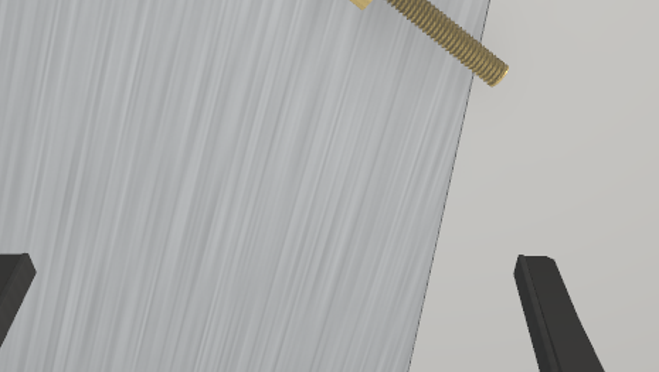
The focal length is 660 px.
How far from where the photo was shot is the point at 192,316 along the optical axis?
0.214 meters

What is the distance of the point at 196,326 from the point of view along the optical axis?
215 millimetres

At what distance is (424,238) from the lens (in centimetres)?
21.1

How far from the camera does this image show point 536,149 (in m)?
0.204

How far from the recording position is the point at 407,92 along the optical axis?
19.9cm

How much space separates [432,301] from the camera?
0.215m

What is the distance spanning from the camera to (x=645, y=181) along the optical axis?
0.683 feet

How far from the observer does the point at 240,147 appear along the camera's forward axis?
0.201 meters
